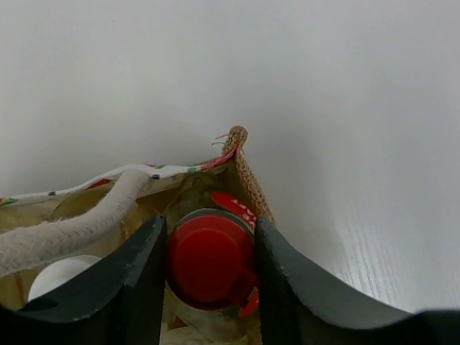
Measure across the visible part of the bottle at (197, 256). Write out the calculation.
Actual span ≈ 2.6 cm
Endpoints: (166, 257), (253, 255)
Span in pixels = √((253 - 166)² + (257 - 255)²) = 87 px
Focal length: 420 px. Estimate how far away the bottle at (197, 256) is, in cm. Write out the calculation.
Depth = focal length × actual span / span in pixels = 420 × 2.6 / 87 = 12.6 cm
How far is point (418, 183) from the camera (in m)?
0.322
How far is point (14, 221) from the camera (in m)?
0.195
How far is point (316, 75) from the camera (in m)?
0.339
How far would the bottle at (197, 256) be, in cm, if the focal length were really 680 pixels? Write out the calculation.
Depth = focal length × actual span / span in pixels = 680 × 2.6 / 87 = 20.3 cm
